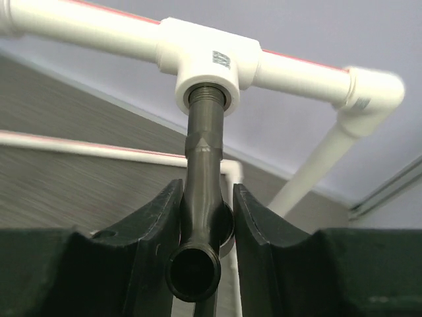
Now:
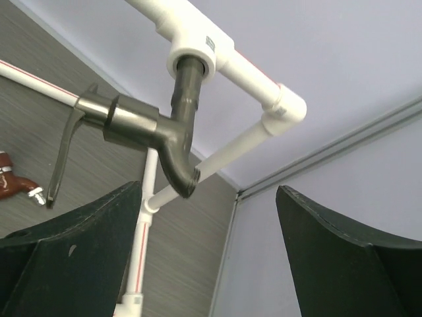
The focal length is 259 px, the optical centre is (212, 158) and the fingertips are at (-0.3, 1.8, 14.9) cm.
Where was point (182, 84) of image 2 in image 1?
[195, 127]
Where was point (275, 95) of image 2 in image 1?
[344, 85]
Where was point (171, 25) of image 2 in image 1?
[171, 56]
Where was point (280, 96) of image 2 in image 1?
[353, 83]
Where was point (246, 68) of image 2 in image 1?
[291, 68]
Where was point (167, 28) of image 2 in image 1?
[168, 62]
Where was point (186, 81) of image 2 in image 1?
[200, 122]
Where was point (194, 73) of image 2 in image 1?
[209, 107]
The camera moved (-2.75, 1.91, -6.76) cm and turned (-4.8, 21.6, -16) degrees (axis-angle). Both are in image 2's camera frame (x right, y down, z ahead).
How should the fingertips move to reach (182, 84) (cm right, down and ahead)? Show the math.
Match in image 1: (195, 127)
Lens distortion: small
With the camera's turn undone = (195, 127) rotated by (4.8, -21.6, 16) degrees = (104, 82)
Disparity in x = 104 - 182 = -78 px
Pixels from centre = 104 - 212 = -108 px
Depth = (focal length × move right - pixels from centre × move ahead) / disparity = (259 × (-2.75) - (-108) × (-6.76)) / (-78) = (-712.25 - 730.08) / (-78) = -1442.33 / (-78) = 18.5 cm
Right of the camera = (x - centre x) × depth / focal length = (182 - 212) × 18.5 / 259 = -2.1 cm
Down from the camera = (y - centre y) × depth / focal length = (84 - 158) × 18.5 / 259 = -5.3 cm
From the fingertips = (right, down, depth) - fingertips = (-2.1, -5.3, 18.5) - (-0.3, 1.8, 14.9) = (-1.8, -7.1, 3.6) cm
Is that point where the fingertips would close? no
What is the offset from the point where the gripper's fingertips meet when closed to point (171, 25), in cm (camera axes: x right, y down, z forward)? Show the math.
Match in image 1: (171, 56)
Lens distortion: small
With the camera's turn undone = (171, 56) rotated by (4.8, -21.6, 16) degrees = (97, -8)
Disparity in x = 97 - 171 = -74 px
Pixels from centre = 97 - 212 = -115 px
Depth = (focal length × move right - pixels from centre × move ahead) / disparity = (259 × (-2.75) - (-115) × (-6.76)) / (-74) = (-712.25 - 777.4) / (-74) = -1489.65 / (-74) = 20.1 cm
Right of the camera = (x - centre x) × depth / focal length = (171 - 212) × 20.1 / 259 = -3.2 cm
Down from the camera = (y - centre y) × depth / focal length = (25 - 158) × 20.1 / 259 = -10.3 cm
From the fingertips = (right, down, depth) - fingertips = (-3.2, -10.3, 20.1) - (-0.3, 1.8, 14.9) = (-2.9, -12.1, 5.2) cm
Is that point where the fingertips would close? no
